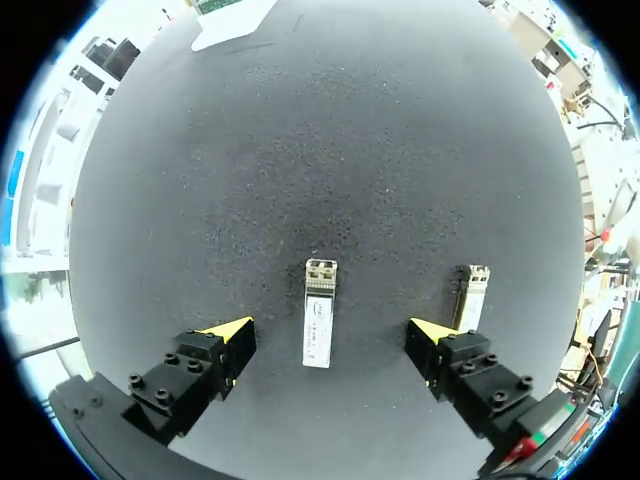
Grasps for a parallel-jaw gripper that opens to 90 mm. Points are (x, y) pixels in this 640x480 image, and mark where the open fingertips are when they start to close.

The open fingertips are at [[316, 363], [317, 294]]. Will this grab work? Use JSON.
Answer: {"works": false, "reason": "finger_hits_object"}

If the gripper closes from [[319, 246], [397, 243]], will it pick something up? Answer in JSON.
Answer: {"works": false, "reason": "slips"}

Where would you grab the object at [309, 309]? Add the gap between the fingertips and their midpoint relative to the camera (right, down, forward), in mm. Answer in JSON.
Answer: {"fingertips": [[283, 310], [356, 318]], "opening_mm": 36, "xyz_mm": [-5, 34, 98]}

